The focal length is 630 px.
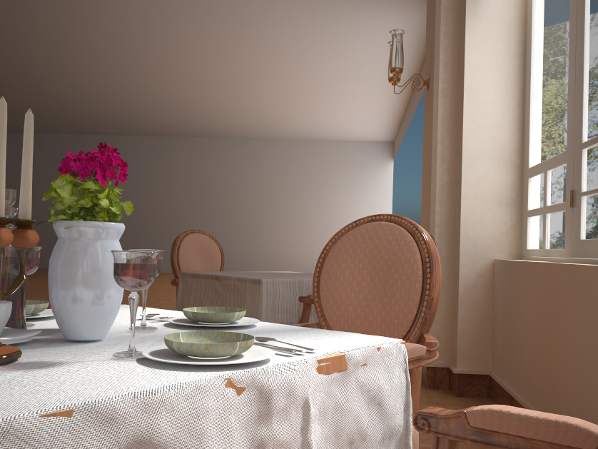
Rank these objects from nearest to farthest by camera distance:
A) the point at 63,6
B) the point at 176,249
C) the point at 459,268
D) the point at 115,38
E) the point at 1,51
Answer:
the point at 459,268 < the point at 176,249 < the point at 63,6 < the point at 115,38 < the point at 1,51

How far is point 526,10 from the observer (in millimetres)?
3634

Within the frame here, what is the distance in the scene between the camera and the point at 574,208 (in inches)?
108

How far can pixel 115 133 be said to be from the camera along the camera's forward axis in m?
18.7

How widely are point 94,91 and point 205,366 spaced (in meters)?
13.7

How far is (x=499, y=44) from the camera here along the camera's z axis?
366 centimetres

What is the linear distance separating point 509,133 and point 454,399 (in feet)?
5.12

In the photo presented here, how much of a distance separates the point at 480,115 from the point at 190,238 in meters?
1.98

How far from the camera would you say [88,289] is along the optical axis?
0.92 m

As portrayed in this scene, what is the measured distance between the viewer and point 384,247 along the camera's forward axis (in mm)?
1688

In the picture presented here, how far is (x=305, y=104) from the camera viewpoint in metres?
14.0

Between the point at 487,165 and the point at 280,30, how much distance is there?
249 inches

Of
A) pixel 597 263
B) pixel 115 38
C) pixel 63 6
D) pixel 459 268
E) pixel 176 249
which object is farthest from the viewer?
pixel 115 38

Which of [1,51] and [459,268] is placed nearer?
[459,268]

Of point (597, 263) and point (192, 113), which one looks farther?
point (192, 113)

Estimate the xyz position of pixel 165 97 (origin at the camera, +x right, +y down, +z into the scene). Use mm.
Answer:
(-2870, -2744, 13840)

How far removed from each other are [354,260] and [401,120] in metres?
14.0

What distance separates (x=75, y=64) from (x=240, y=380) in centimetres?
1191

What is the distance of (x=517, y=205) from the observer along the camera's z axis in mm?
3613

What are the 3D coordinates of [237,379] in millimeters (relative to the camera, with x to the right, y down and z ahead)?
(-72, 183, 748)

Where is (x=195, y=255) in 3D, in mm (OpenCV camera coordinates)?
(-677, 206, 4167)

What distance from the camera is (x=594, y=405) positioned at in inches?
80.9

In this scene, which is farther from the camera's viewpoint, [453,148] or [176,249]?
[176,249]
